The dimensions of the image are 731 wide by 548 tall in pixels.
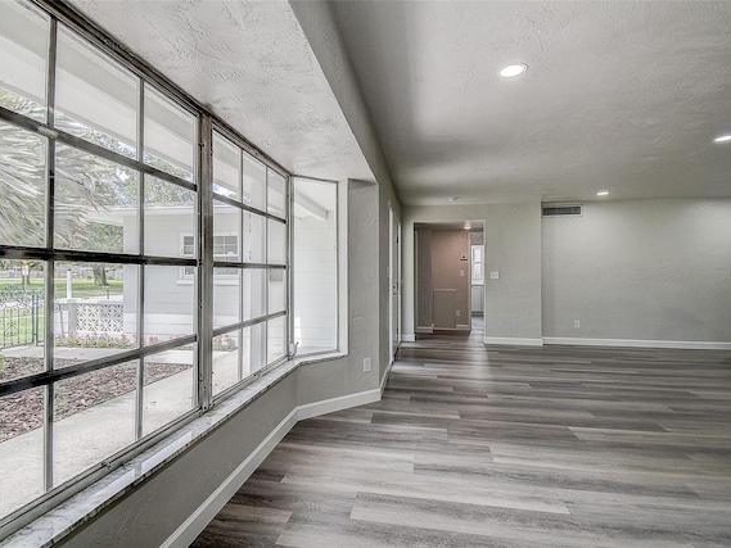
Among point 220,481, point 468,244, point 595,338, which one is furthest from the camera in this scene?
point 468,244

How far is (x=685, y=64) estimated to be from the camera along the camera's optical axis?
211 cm

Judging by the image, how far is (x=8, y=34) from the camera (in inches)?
41.3

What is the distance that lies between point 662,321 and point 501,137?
15.9 feet

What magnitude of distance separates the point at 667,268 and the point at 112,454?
739 centimetres

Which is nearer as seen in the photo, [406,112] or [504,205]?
[406,112]

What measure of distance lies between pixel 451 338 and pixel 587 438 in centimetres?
417

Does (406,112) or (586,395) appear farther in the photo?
(586,395)

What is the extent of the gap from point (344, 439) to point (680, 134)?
3.68 meters

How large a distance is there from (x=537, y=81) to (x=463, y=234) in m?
5.93

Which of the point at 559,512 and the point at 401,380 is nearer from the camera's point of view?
the point at 559,512

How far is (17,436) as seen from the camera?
101cm

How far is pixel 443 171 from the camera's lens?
14.1 ft

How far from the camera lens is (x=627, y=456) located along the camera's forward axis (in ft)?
8.10

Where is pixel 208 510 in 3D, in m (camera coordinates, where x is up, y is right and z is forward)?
(-1.12, -0.74, 1.74)

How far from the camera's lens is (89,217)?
1.25 meters

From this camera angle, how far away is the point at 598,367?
15.7 feet

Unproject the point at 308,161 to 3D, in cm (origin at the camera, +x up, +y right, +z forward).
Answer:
(82, -41, 268)

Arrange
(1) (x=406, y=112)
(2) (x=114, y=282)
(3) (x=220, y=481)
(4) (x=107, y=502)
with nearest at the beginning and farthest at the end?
(4) (x=107, y=502)
(2) (x=114, y=282)
(3) (x=220, y=481)
(1) (x=406, y=112)

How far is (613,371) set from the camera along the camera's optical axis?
4.61 metres

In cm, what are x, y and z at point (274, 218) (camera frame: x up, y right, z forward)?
(41, -69, 277)

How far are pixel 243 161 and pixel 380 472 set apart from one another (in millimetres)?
2076

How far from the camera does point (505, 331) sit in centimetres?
625
